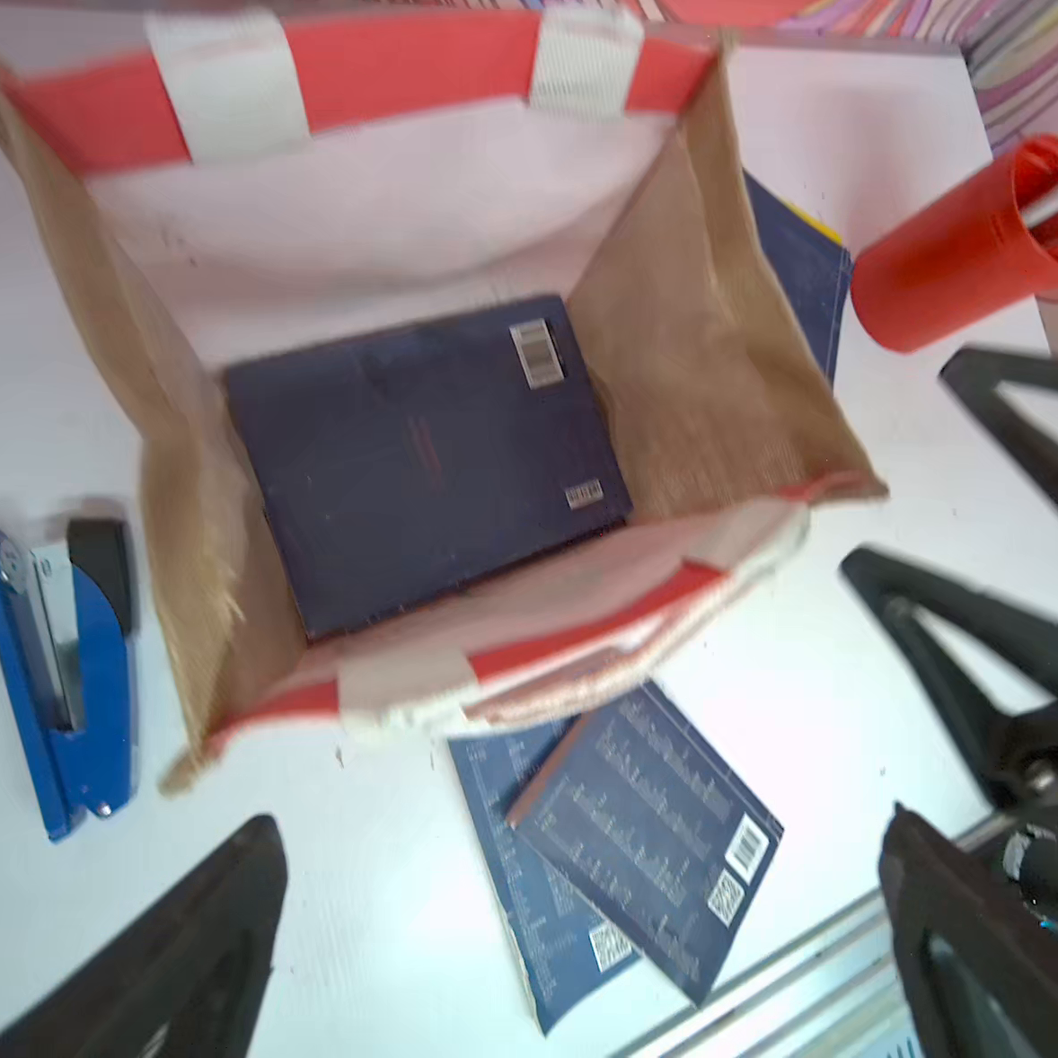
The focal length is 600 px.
Input: How long is the navy book seen at [637, 813] in actual size?
(A) 0.342 m (B) 0.191 m
Output: (B)
Input: Measure how far the canvas bag seen at [295, 184] and the navy book seen at [637, 813] are from each other.
(A) 0.774 m (B) 0.404 m (C) 1.485 m
Output: (B)
Input: Set the gripper width for the navy book seen at [637, 813]: how wide is it?
(A) 0.133 m (B) 0.014 m (C) 0.029 m (D) 0.063 m
Output: (A)
Input: Depth reading at the canvas bag?
(A) 0.456 m (B) 0.112 m (C) 0.226 m
Output: (C)
